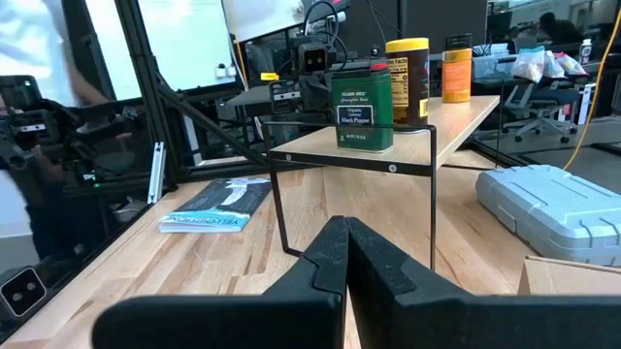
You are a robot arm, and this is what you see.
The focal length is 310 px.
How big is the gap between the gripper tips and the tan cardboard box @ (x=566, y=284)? About 25.0 cm from the tan cardboard box @ (x=566, y=284).
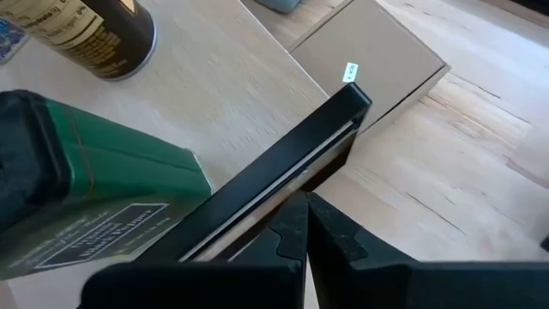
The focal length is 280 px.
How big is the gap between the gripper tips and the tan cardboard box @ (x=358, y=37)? About 18.4 cm from the tan cardboard box @ (x=358, y=37).
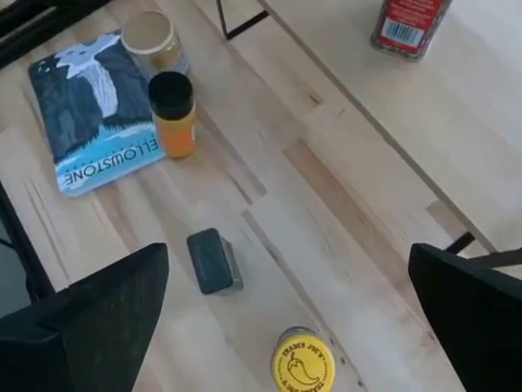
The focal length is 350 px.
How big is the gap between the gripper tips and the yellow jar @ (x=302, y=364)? About 19.7 cm from the yellow jar @ (x=302, y=364).
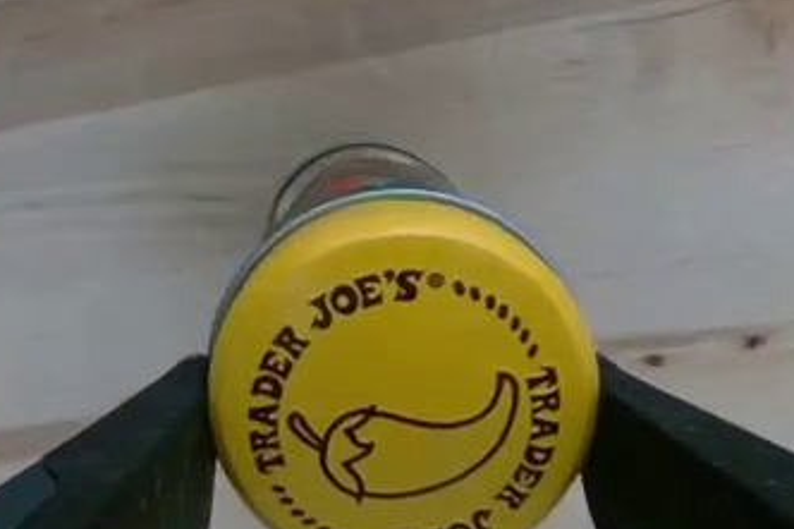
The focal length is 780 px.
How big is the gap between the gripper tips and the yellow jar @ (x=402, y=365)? About 1.8 cm from the yellow jar @ (x=402, y=365).
